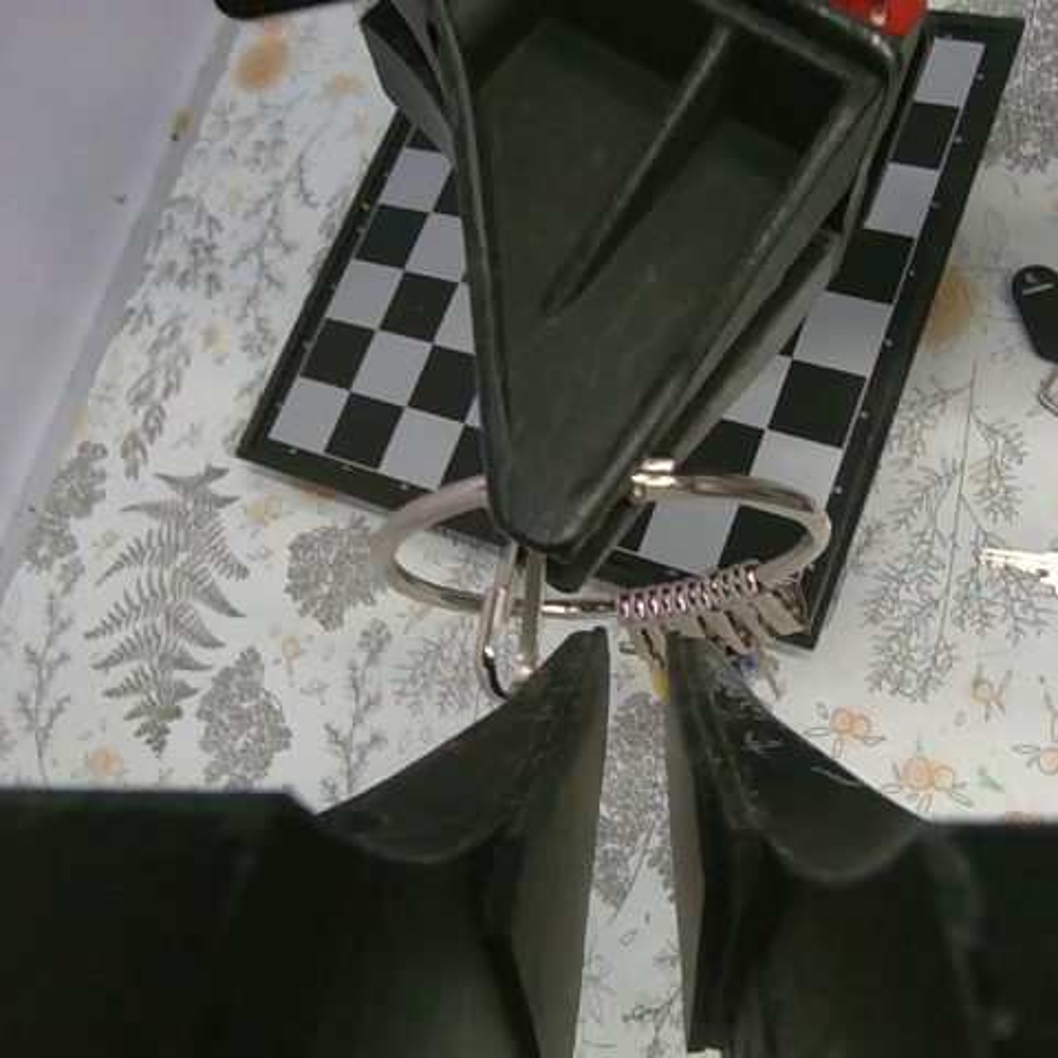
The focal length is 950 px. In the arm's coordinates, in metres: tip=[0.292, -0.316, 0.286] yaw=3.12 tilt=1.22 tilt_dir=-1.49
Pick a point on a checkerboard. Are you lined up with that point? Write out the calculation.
Checkerboard: pixel (364, 424)
Spot straight below the gripper: (806, 787)
Error right in the picture: about -0.209 m
Error up in the picture: about 0.180 m
Picture right, in the arm's axes = (cos(yaw), sin(yaw)) = (cos(3.12), sin(3.12)) = (-1.000, 0.022)
Picture up, in the arm's axes = (-sin(yaw), cos(yaw)) = (-0.022, -1.000)
Move = error right * picture right + error up * picture up = -0.209 * (-1.000, 0.022) + 0.180 * (-0.022, -1.000) = (0.205, -0.185) m
New position = tip + move = (0.292, -0.316) + (0.205, -0.185) = (0.497, -0.501) m
Length of the move = sqrt(0.205^2 + (-0.185)^2) = 0.276 m
Lined up (within 0.02 m)? 0.276 >= 0.02, so no
